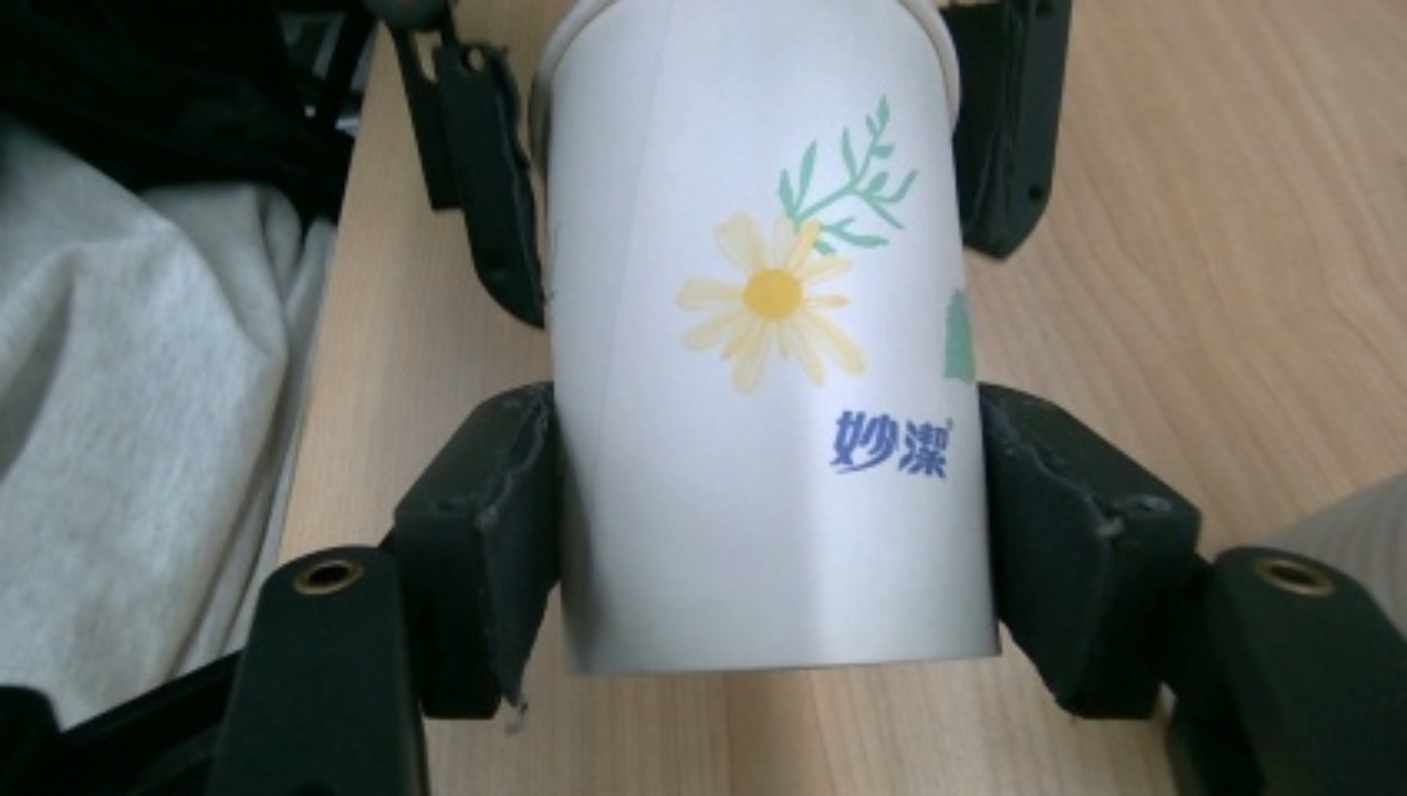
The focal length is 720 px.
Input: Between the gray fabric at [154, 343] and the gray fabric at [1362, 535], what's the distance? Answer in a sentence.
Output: My estimate is 10.7 inches.
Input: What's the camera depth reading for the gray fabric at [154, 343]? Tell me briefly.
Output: Around 7.7 inches.
